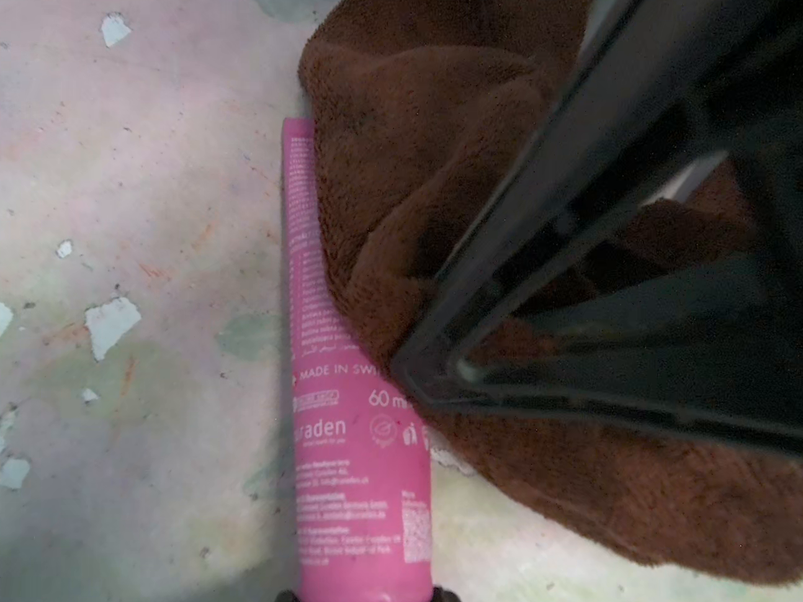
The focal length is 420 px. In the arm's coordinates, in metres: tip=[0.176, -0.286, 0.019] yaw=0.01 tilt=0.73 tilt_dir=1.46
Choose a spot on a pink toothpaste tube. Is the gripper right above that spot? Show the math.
Pink toothpaste tube: pixel (355, 452)
Going straight down, the gripper lands at: (366, 594)
Gap right in the image ≈ -0.004 m
Gap up in the image ≈ 0.029 m
Image right, in the arm's axes = (cos(yaw), sin(yaw)) = (cos(0.01), sin(0.01)) = (1.000, 0.010)
Image up, in the arm's axes = (-sin(yaw), cos(yaw)) = (-0.010, 1.000)
Move = gap right × image right + gap up × image up = -0.004 × (1.000, 0.010) + 0.029 × (-0.010, 1.000) = (-0.004, 0.029) m
New position = tip + move = (0.176, -0.286) + (-0.004, 0.029) = (0.172, -0.257) m
Length of the move = √((-0.004)² + 0.029²) = 0.029 m
Lined up (within 0.02 m)? 0.029 ≥ 0.02, so no
